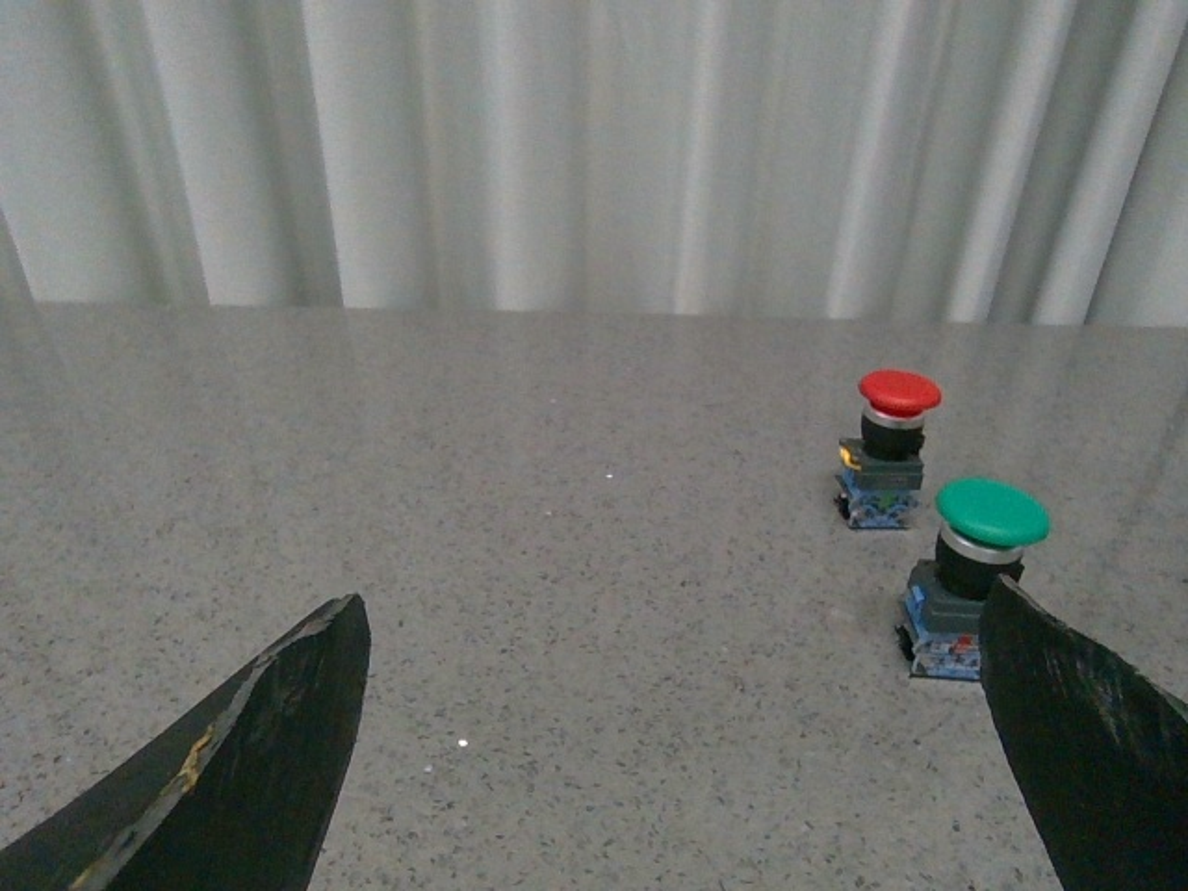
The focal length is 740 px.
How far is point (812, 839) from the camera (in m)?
0.23
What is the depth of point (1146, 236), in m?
0.64
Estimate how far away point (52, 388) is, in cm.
51.6
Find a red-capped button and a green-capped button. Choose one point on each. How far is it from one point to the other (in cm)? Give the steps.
Red-capped button: pixel (901, 394), depth: about 34.7 cm
Green-capped button: pixel (988, 511), depth: about 26.5 cm
Offset in the image plane: about 4.9 cm
Depth offset = 34.7 - 26.5 = 8.2 cm
Total distance = sqrt(offset in the image plane^2 + depth offset^2) = sqrt(4.9^2 + 8.2^2) = 9.6 cm
